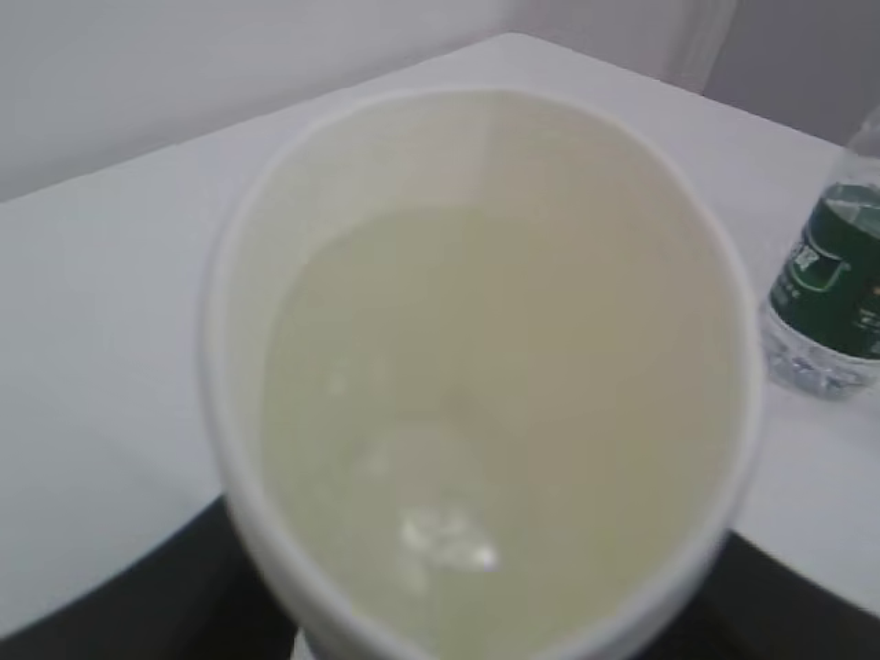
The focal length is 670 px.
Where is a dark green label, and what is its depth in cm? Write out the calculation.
Location: (827, 289)
Edge pixels: (825, 197), (825, 345)
Size in pixels = 345 - 197 = 148 px
Real size ≈ 6.1 cm
Distance = focal length · real size / size in pixels = 670 · 6.1 / 148 = 27.6 cm
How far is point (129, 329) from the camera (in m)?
0.254
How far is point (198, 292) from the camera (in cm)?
27.6
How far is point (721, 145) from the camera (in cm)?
50.8
